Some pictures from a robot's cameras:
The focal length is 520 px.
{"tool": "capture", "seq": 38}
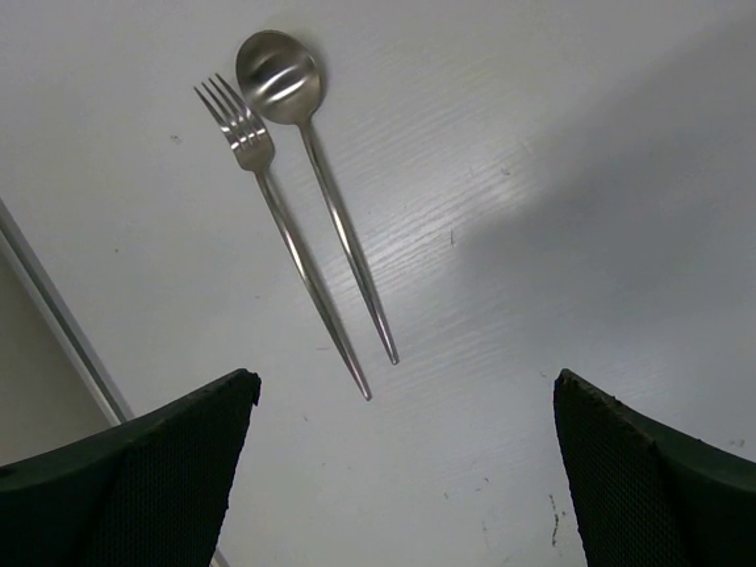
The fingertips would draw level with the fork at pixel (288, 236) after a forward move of 17.2cm.
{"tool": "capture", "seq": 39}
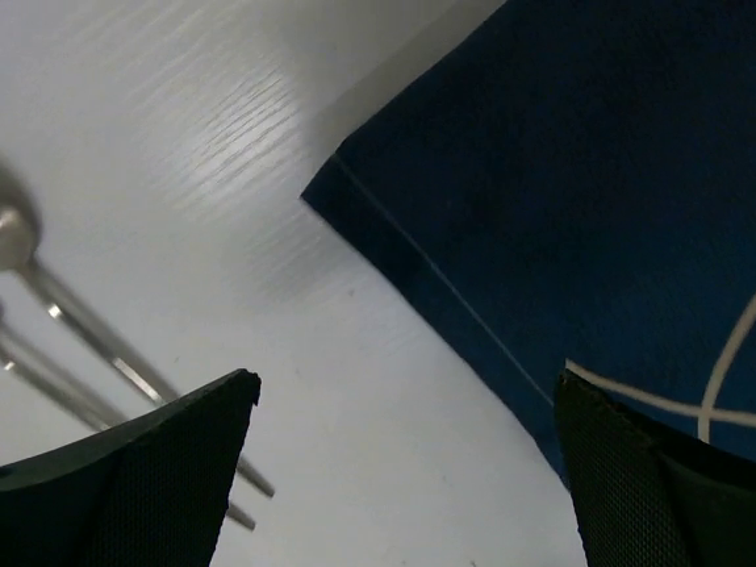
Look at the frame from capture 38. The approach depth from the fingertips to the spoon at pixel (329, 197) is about 18.2cm.
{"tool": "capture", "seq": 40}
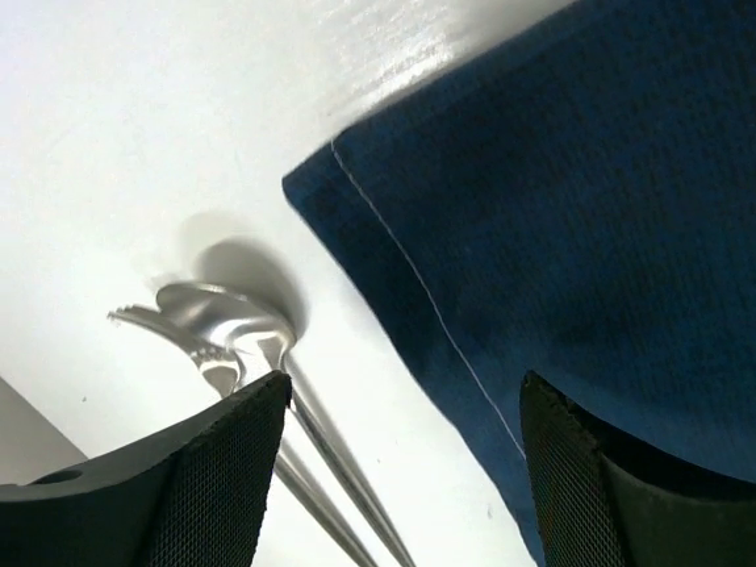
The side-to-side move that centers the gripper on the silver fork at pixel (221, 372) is 8.3cm to the left.
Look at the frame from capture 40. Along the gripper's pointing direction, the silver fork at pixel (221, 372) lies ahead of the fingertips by 4.5cm.
